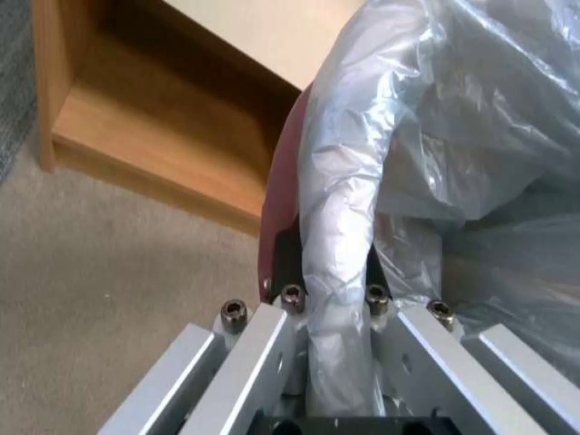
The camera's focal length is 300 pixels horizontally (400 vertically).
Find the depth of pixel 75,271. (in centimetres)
~40.2 cm

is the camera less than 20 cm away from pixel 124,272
no

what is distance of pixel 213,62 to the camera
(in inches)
~25.3 in

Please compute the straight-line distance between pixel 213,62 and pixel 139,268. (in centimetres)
~37.3 cm

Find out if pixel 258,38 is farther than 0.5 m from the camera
no

